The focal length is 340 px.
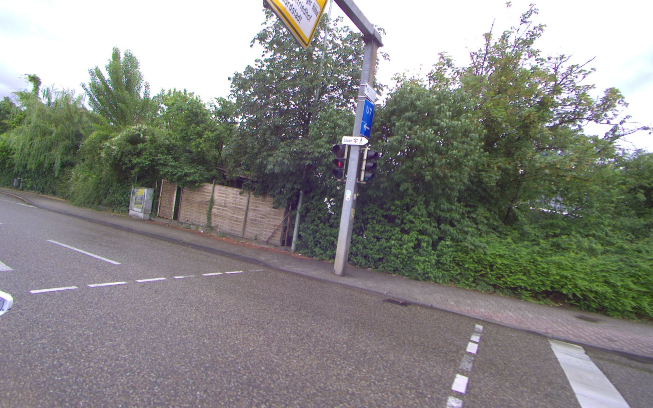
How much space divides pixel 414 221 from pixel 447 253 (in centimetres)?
121

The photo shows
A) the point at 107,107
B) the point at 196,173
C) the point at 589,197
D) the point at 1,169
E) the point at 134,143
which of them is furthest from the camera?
the point at 1,169

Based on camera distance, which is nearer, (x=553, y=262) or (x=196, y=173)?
(x=553, y=262)

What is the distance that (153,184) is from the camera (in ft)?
51.2

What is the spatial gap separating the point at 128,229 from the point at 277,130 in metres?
6.57

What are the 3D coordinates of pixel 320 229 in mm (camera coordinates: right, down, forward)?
(-232, 508, 10815)

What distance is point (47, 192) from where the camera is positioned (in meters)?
25.5

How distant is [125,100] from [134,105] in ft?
2.18

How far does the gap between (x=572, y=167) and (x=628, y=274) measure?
2905 mm

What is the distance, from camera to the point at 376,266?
9.94 metres

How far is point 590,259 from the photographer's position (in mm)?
8931

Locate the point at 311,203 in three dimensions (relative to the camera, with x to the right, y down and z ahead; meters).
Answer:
(-0.55, -0.30, 11.25)

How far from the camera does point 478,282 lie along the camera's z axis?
9238mm

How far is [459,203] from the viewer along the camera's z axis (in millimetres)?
10388

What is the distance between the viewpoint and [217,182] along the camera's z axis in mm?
14600

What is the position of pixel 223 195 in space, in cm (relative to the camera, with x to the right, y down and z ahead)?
(-416, -67, 1345)

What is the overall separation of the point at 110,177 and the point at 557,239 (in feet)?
56.9

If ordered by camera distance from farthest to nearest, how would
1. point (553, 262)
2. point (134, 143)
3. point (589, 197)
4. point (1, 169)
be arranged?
point (1, 169) > point (134, 143) > point (589, 197) > point (553, 262)

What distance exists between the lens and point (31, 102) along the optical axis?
22.3 meters

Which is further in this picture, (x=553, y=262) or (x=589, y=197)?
(x=589, y=197)

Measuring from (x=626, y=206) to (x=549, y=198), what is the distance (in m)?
3.42

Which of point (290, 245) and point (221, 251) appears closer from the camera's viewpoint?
point (221, 251)

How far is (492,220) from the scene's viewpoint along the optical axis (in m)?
10.6
